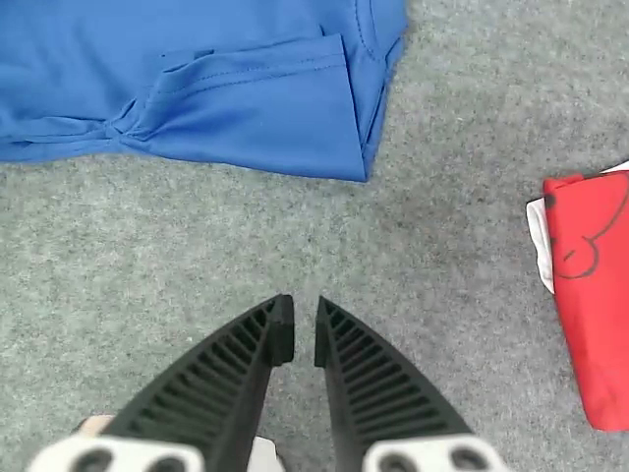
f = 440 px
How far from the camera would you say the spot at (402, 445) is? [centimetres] about 7.5cm
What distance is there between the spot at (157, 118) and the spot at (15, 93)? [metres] about 0.079m
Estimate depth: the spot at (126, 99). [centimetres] about 24.7cm
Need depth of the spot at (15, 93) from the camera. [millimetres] about 237mm
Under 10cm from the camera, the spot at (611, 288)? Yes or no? no
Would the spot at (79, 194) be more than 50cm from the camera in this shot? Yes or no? no
